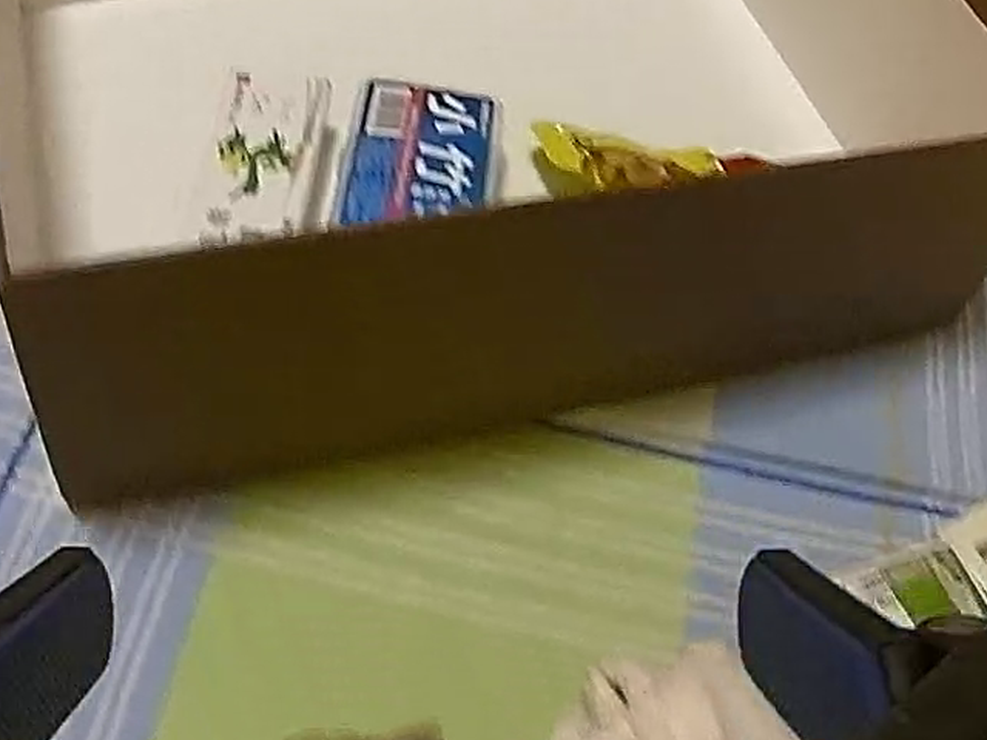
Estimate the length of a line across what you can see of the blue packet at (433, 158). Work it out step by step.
Physical size: about 5.1 cm
Opposite edges: (350, 152), (493, 163)
Size in pixels = sqrt((493 - 350)^2 + (163 - 152)^2) = 143 px
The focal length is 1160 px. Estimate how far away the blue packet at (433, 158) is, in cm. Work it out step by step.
Distance from the camera = focal length * physical size / size in pixels = 1160 * 5.1 / 143 = 41.4 cm
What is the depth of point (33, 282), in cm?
25.1
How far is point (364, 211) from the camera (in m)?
0.389
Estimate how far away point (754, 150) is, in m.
0.473
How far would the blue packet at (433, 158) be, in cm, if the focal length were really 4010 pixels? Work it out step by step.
Distance from the camera = focal length * physical size / size in pixels = 4010 * 5.1 / 143 = 143.0 cm
